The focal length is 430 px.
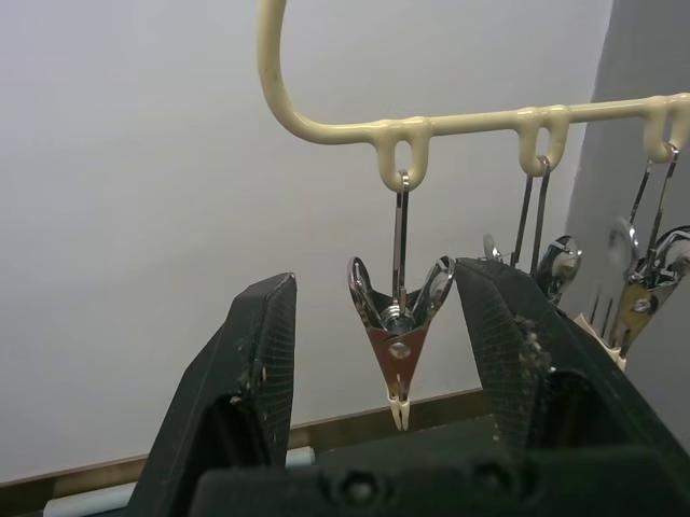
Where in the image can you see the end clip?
(398, 335)

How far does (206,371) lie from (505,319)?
52 millimetres

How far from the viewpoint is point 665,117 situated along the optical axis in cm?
18.4

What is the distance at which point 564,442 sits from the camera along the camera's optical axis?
0.225 ft

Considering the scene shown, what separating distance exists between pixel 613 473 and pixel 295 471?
0.04 m

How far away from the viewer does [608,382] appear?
64 mm

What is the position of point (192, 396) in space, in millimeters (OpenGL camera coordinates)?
(-24, -22, -65)

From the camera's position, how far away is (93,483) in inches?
36.57

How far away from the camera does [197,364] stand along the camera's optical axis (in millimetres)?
71

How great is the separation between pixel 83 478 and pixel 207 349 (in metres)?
1.12

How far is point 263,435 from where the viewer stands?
0.07 m

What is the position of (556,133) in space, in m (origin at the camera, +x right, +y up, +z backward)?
(0.094, 0.056, -0.189)

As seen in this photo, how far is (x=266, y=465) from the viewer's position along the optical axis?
0.07 m

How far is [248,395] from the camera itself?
64 millimetres

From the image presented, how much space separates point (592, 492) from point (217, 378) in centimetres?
5.2
